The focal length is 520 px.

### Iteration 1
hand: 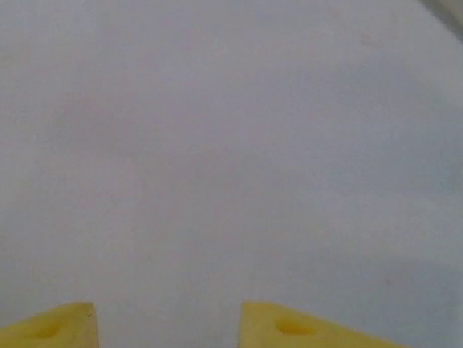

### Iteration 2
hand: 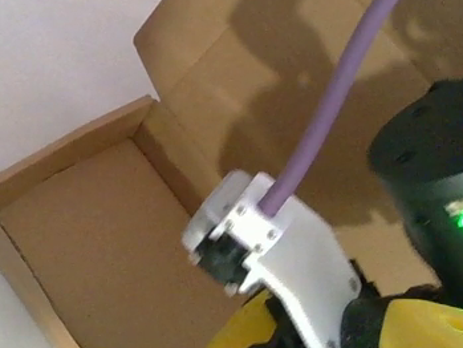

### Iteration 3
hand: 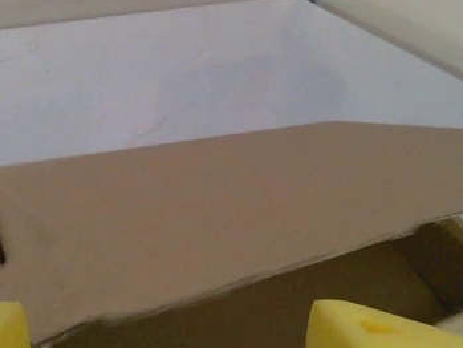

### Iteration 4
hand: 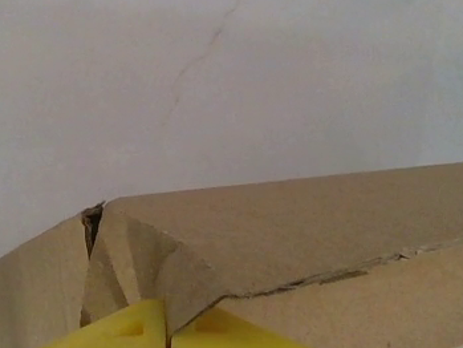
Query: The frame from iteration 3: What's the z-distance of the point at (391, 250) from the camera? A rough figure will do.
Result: About 39 cm from the camera.
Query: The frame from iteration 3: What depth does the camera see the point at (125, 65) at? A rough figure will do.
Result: That's 53 cm.
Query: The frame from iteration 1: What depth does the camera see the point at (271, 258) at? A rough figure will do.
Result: Around 29 cm.
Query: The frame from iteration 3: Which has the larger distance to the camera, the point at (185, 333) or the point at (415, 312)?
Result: Looks like the point at (415, 312).
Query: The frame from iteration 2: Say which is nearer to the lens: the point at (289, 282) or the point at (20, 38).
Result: The point at (289, 282) is closer to the camera.
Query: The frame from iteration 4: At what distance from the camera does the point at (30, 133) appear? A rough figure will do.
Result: Approximately 27 cm.
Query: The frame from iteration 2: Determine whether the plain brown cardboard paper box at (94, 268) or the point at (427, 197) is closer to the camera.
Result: The point at (427, 197) is closer to the camera.
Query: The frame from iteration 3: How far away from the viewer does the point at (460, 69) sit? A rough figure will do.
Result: Close to 76 cm.
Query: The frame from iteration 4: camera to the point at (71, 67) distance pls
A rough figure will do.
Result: It's 29 cm away.
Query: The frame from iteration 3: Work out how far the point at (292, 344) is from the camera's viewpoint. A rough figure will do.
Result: The camera is 31 cm from the point at (292, 344).
